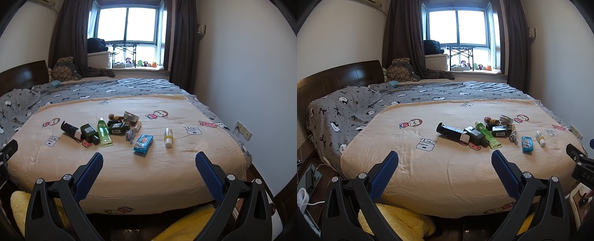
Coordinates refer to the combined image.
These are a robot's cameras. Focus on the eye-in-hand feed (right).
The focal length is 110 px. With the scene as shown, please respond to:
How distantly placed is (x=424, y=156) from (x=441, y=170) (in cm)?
8.0

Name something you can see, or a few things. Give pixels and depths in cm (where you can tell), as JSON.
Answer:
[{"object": "window", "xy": [457, 28]}, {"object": "bed", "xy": [427, 176], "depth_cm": 29.2}]

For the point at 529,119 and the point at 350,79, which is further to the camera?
the point at 350,79

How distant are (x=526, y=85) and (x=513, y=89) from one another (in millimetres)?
871

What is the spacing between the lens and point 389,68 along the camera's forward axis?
1.603 meters

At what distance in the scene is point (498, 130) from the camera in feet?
1.359

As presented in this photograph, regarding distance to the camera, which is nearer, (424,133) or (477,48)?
(424,133)

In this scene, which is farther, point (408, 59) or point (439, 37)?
point (439, 37)

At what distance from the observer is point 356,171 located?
11.39 inches

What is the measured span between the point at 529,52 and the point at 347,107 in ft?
8.494

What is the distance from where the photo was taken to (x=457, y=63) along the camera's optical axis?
7.595 ft

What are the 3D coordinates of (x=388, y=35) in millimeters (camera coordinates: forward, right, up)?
(1440, -1023, 1494)

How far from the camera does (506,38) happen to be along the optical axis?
1.366 m

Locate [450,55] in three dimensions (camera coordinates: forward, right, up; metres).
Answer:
(1.959, 0.101, 1.242)

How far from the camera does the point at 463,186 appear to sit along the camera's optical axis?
10.43 inches

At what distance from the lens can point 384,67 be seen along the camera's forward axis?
1678 mm

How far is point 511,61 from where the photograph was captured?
1.477 metres

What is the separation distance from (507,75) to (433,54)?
1.314 meters
